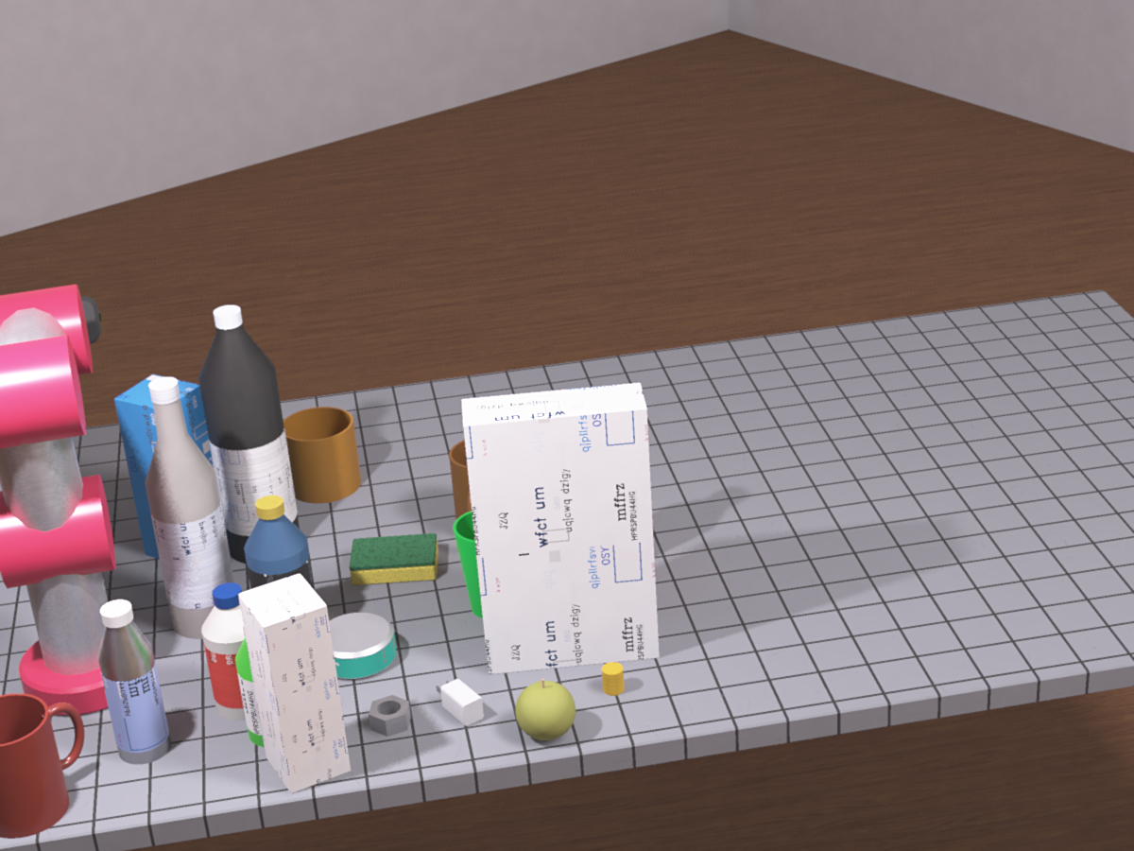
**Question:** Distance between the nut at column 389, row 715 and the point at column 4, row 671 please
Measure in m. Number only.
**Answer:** 0.46

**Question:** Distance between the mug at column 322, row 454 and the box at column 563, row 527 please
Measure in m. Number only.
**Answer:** 0.50

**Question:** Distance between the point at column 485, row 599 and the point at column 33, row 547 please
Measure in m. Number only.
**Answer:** 0.46

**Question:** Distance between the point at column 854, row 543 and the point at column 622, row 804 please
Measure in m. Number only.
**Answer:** 0.82

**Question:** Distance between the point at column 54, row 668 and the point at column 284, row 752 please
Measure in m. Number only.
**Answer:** 0.33

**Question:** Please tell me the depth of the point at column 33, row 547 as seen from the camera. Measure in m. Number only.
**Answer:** 1.93

